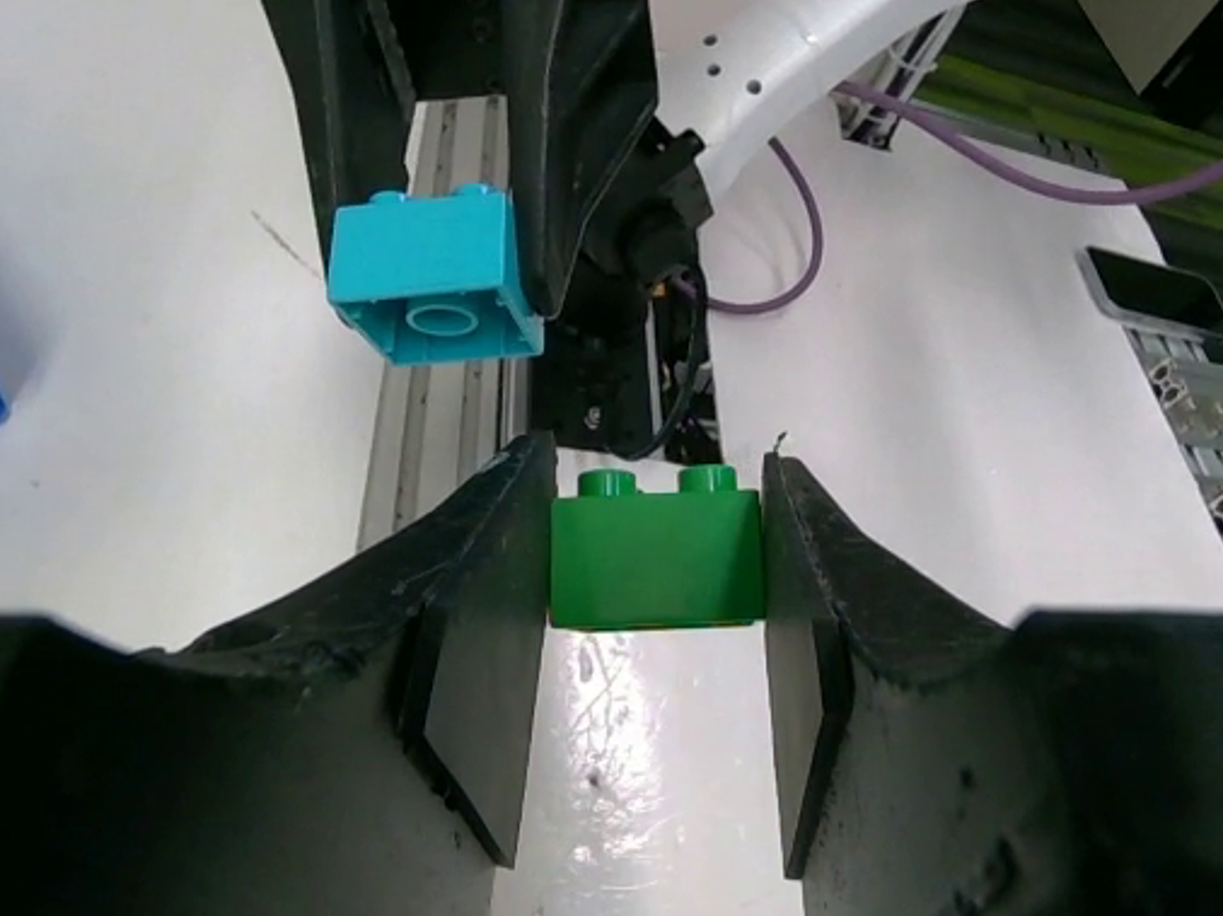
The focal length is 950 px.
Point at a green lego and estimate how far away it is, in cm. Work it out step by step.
Pixel: (639, 561)
Opposite edges: (653, 493), (658, 626)
Apparent size = sqrt((658 - 653)^2 + (626 - 493)^2) = 133 px
Actual size: about 1.9 cm
Depth = focal length * actual size / apparent size = 950 * 1.9 / 133 = 13.6 cm
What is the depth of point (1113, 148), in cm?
298.4
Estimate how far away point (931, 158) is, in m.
0.84
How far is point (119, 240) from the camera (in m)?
0.50
